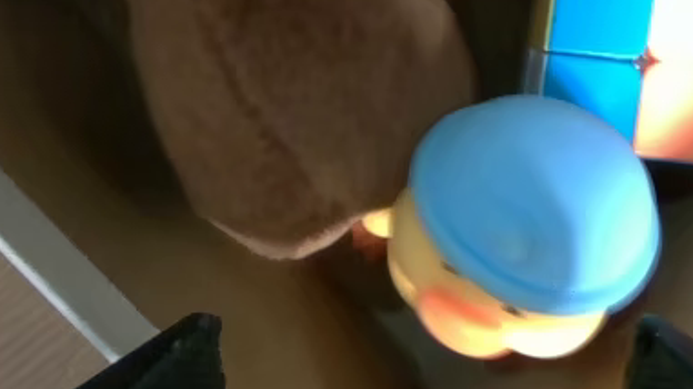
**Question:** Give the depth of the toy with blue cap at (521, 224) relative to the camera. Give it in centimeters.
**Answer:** 11.1 cm

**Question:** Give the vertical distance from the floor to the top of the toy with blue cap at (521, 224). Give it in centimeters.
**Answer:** 9.3 cm

